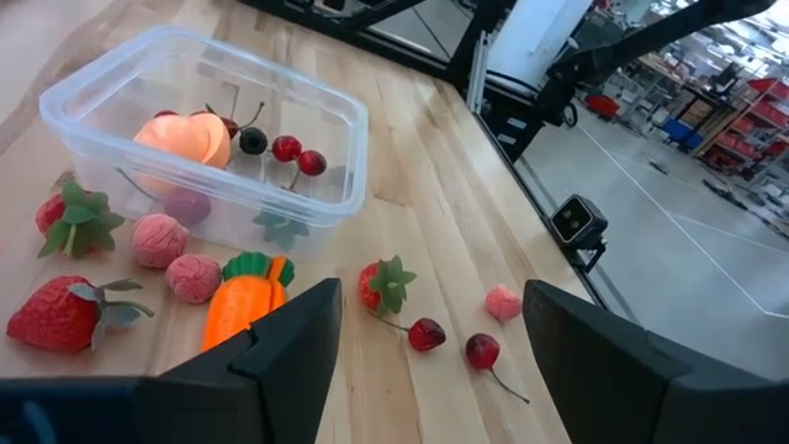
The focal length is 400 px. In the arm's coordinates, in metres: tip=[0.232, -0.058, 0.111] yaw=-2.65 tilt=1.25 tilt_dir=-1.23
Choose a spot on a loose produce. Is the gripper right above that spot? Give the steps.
Loose produce: pixel (241, 307)
Where the gripper would land: below the image
Offset right in the image ≈ -0.050 m
Offset up in the image ≈ 0.049 m
Image right, in the arm's axes = (cos(yaw), sin(yaw)) = (cos(-2.65), sin(-2.65)) = (-0.882, -0.472)
Image up, in the arm's axes = (-sin(yaw), cos(yaw)) = (0.472, -0.882)
Move = offset right × image right + offset up × image up = -0.050 × (-0.882, -0.472) + 0.049 × (0.472, -0.882) = (0.067, -0.020) m
Goal = tip + move = (0.232, -0.058) + (0.067, -0.020) = (0.299, -0.078) m
Length of the move = √(0.067² + (-0.020)²) = 0.070 m
Lined up (within 0.02 m)? 0.070 ≥ 0.02, so no
